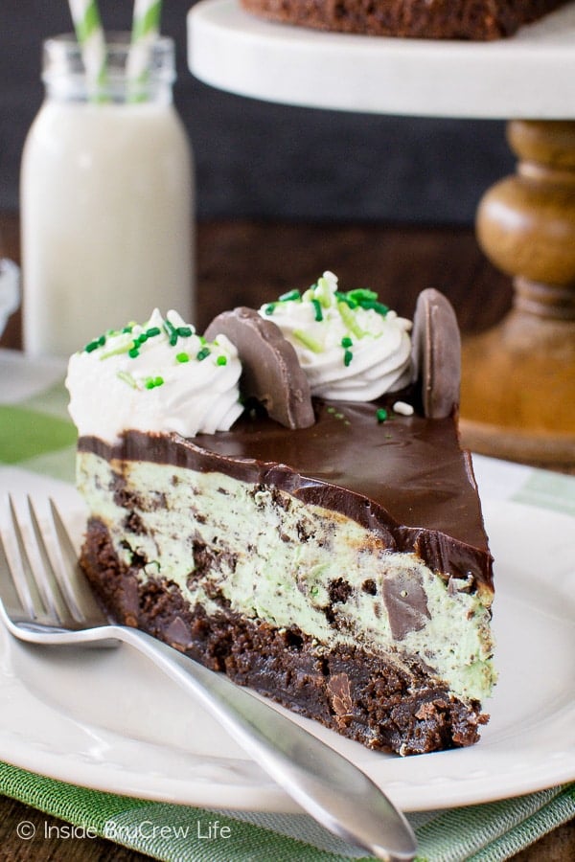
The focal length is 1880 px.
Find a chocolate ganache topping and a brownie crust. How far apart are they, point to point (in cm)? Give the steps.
Chocolate ganache topping: pixel (349, 474), depth ≈ 42.2 cm
Brownie crust: pixel (287, 663), depth ≈ 44.0 cm
Gap across the image ≈ 4.7 cm
Depth gap = 44.0 - 42.2 = 1.8 cm
Distance = sqrt(gap across the image^2 + depth gap^2) = sqrt(4.7^2 + 1.8^2) = 5.0 cm
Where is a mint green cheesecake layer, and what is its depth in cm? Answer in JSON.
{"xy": [287, 565], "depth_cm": 43.3}
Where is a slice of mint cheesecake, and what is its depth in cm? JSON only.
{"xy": [297, 507], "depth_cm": 42.6}
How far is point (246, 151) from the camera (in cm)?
89.5
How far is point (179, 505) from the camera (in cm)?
45.0
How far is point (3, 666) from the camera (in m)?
0.419
